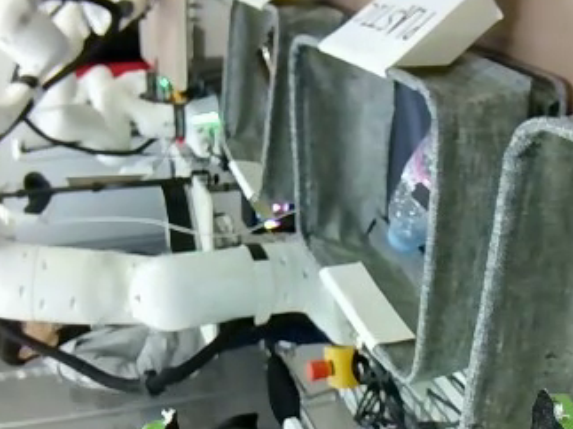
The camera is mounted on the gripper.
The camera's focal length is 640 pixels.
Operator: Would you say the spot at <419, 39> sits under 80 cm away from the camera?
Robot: Yes.
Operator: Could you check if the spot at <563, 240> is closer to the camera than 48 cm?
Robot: Yes.
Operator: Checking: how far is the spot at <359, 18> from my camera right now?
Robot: Approximately 51.1 cm.
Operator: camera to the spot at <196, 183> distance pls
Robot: Approximately 223.6 cm.
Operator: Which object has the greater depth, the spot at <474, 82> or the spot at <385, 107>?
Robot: The spot at <385, 107>.
